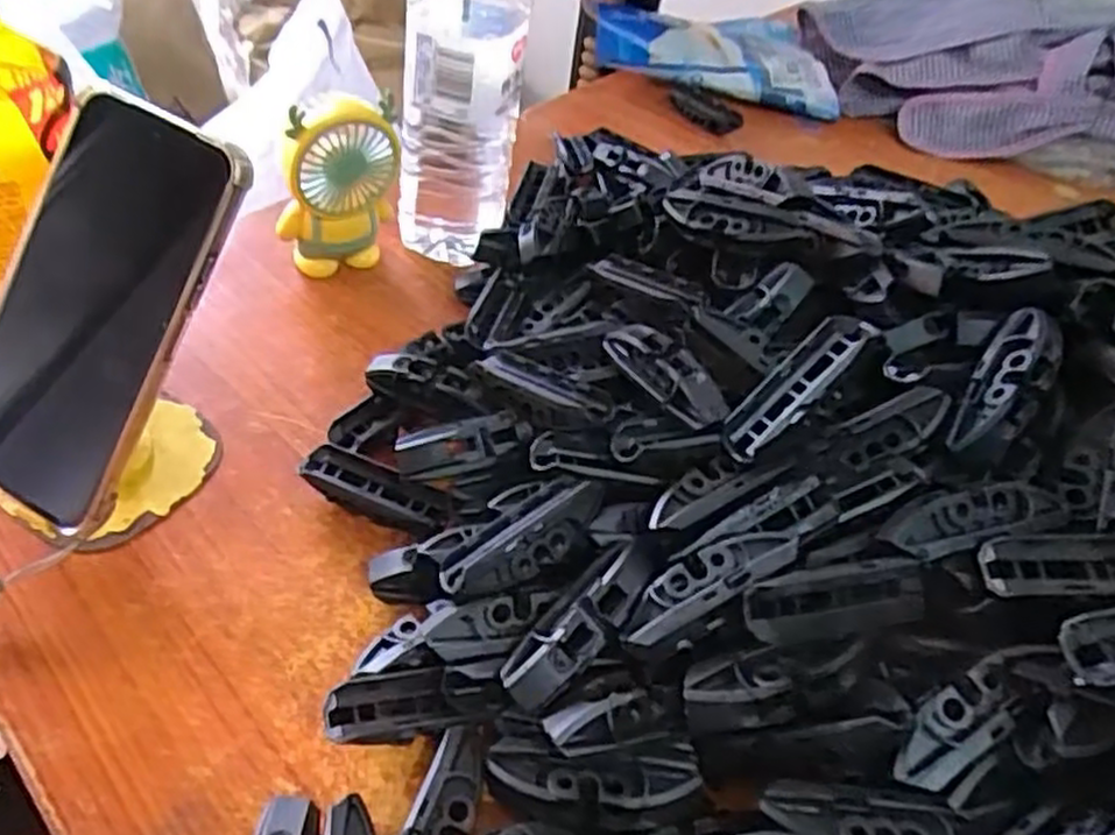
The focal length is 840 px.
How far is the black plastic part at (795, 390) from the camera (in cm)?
33.8
